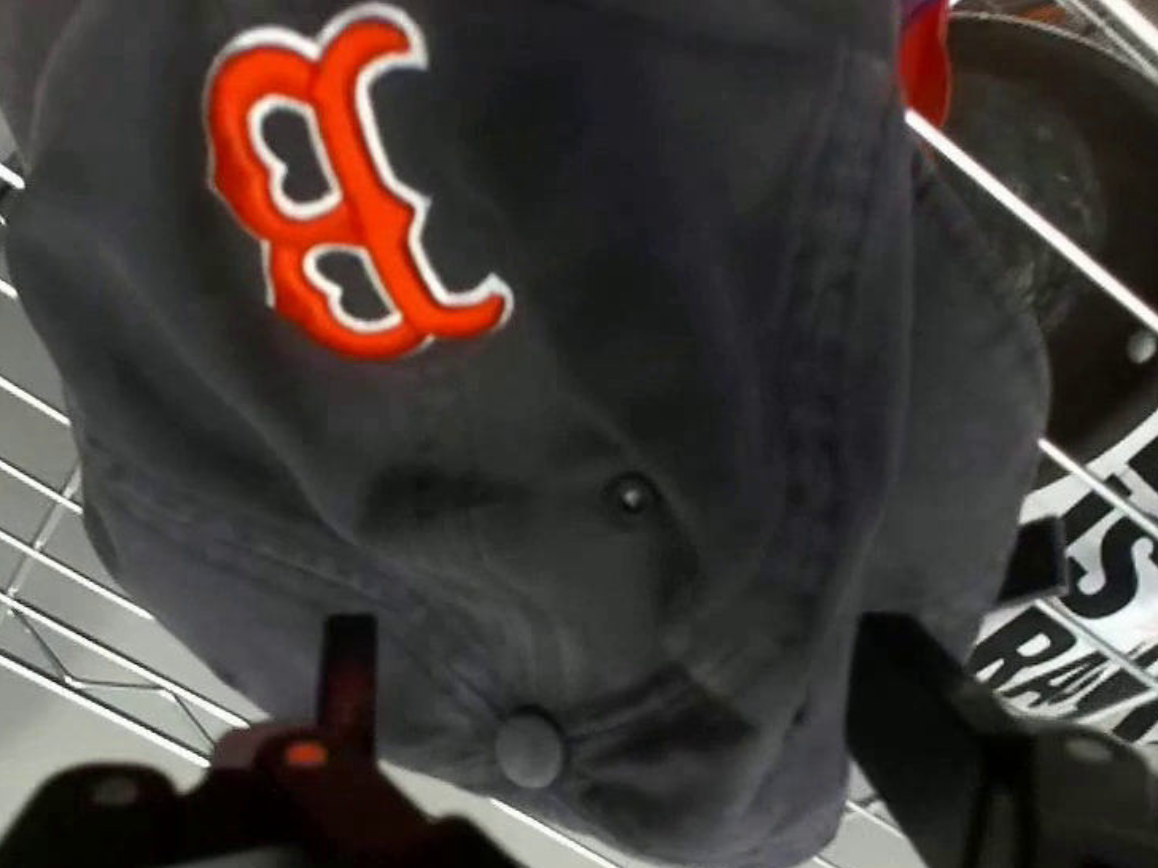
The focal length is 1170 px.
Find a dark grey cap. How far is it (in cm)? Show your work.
Position in the image: (468, 476)
Opposite edges: (73, 436), (1039, 436)
Span in pixels = 1039 - 73 = 966 px
Real span ≈ 16.3 cm
Distance = focal length × real span / span in pixels = 1170 × 16.3 / 966 = 19.7 cm
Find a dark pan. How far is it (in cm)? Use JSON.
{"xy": [1139, 194], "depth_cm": 48.0}
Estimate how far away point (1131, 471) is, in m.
0.54
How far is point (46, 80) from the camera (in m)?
0.18
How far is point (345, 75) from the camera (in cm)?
15.5
